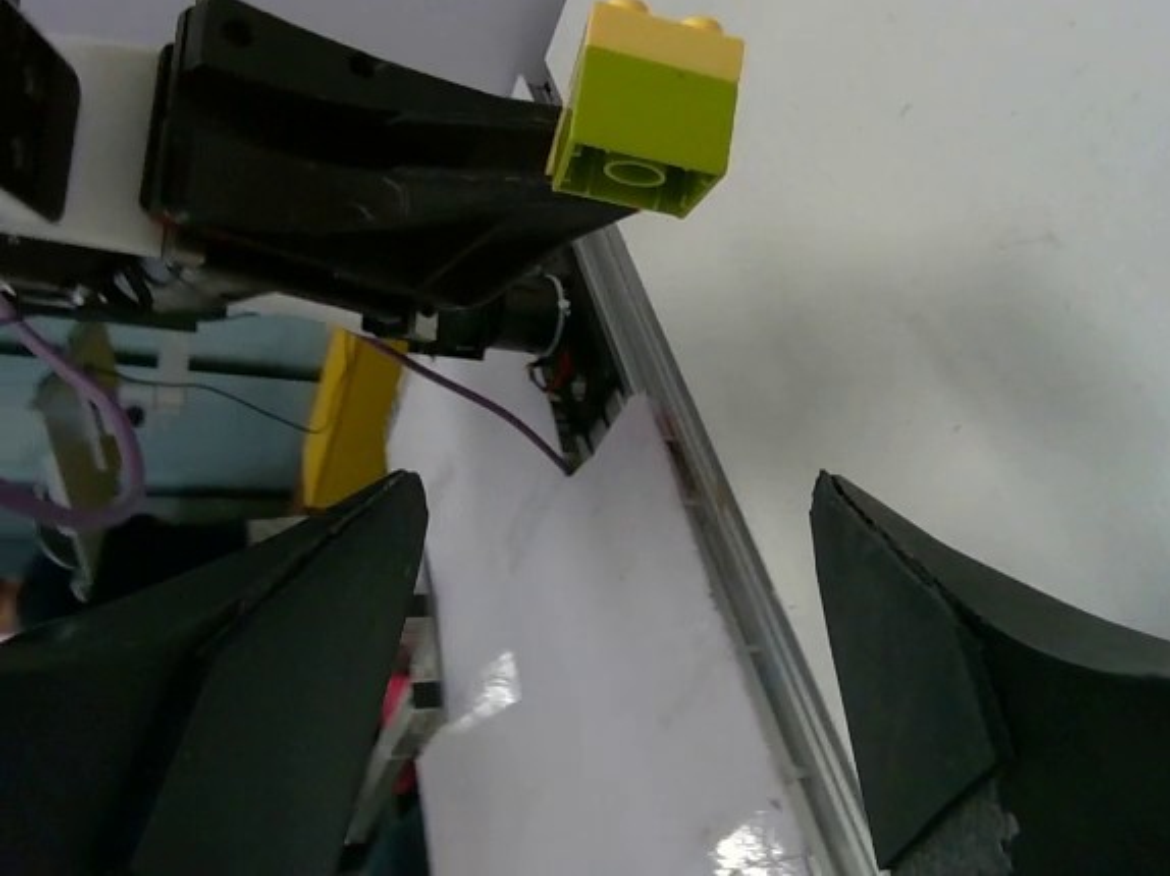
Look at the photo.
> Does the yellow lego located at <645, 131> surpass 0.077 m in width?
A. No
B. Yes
A
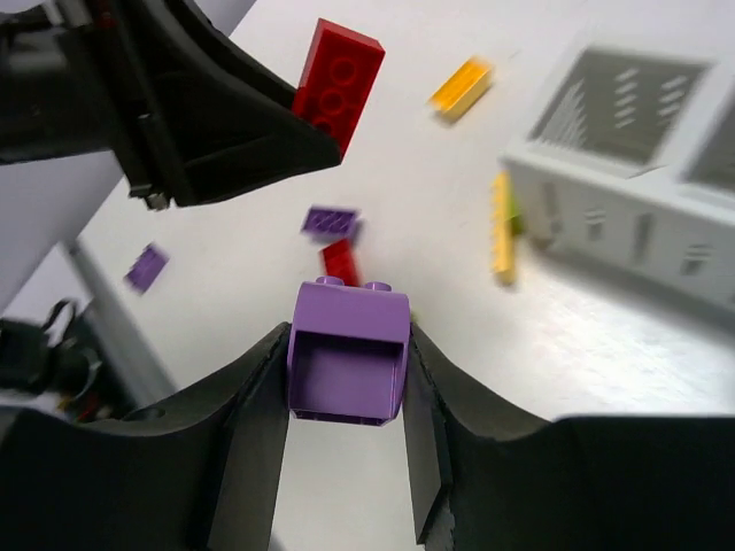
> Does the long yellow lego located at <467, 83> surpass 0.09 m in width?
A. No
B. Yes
A
